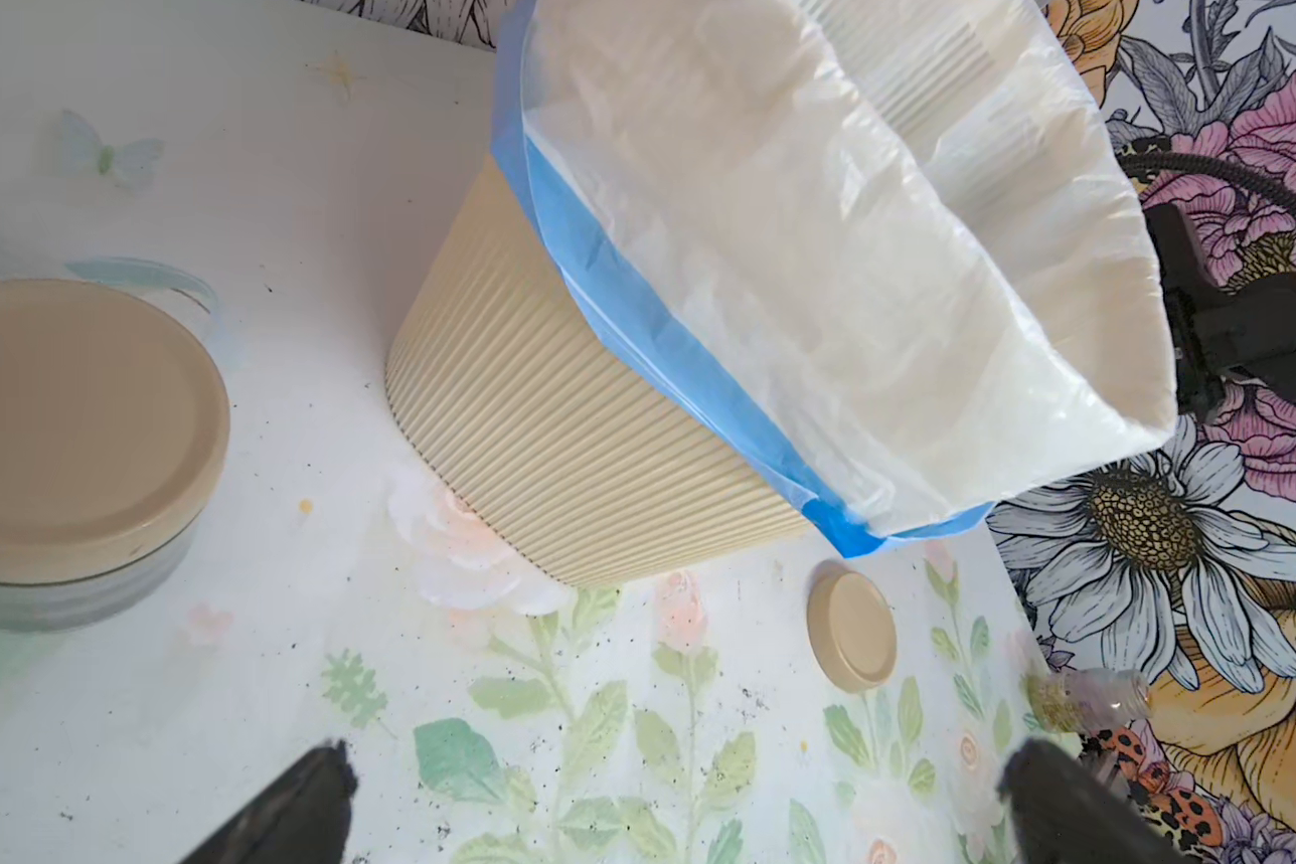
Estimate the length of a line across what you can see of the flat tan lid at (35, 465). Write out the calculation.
Real size ~ 8.2 cm
Edge pixels: (35, 281), (35, 582)
Apparent size = 582 - 281 = 301 px
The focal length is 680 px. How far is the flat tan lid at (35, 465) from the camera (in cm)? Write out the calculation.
Distance from the camera = focal length * real size / apparent size = 680 * 8.2 / 301 = 18.5 cm
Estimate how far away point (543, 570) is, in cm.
38.2
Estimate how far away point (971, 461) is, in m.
0.188
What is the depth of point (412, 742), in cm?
31.3
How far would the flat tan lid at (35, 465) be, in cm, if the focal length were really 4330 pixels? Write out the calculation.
Distance from the camera = focal length * real size / apparent size = 4330 * 8.2 / 301 = 118.0 cm
